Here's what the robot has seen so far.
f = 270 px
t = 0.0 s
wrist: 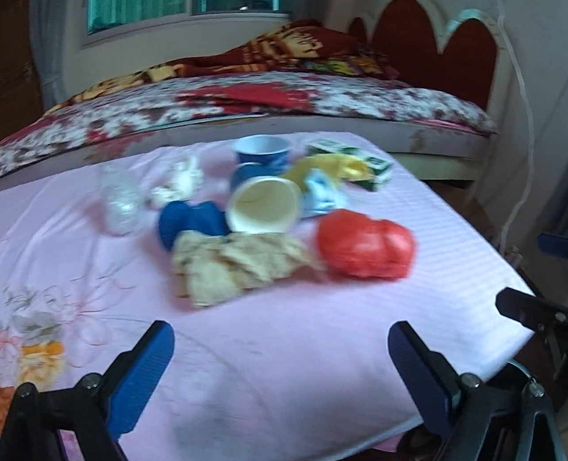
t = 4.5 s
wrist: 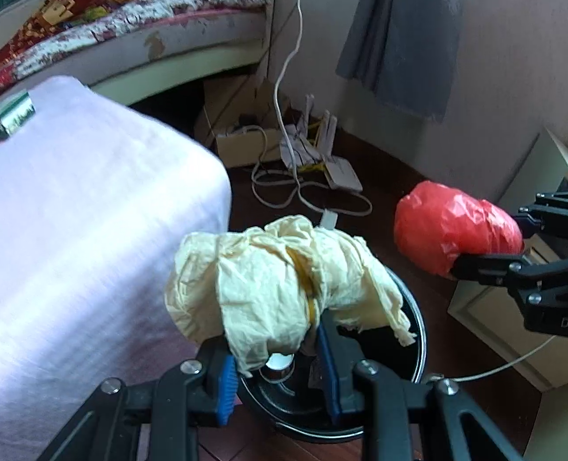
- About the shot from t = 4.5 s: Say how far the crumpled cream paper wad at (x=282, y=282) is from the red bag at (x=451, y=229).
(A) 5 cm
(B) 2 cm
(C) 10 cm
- C
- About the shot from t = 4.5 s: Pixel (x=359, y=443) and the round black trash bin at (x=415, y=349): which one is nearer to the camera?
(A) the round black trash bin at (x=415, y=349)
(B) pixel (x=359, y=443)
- A
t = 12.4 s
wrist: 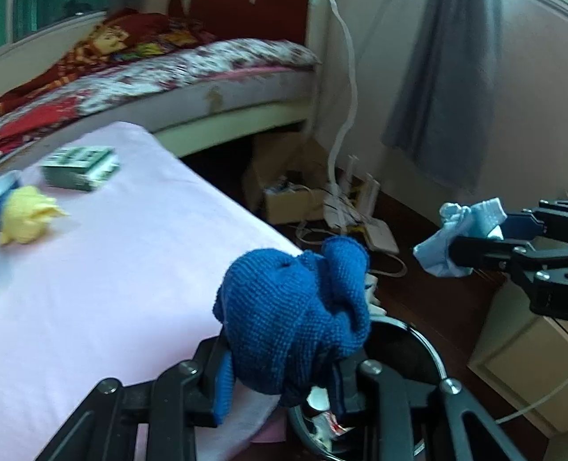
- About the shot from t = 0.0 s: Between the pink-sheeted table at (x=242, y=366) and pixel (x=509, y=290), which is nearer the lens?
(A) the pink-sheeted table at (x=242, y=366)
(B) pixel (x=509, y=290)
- B
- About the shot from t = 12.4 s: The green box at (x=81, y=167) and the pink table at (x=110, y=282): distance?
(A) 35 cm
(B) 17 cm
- B
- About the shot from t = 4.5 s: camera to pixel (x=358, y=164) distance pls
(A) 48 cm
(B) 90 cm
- B
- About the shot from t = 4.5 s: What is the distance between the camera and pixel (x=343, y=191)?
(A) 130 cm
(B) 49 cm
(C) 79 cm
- C
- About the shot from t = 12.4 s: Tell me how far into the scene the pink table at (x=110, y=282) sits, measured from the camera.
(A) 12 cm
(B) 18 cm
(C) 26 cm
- B
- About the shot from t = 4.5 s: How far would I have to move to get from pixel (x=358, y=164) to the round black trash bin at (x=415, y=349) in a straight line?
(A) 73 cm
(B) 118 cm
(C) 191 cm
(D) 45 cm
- A
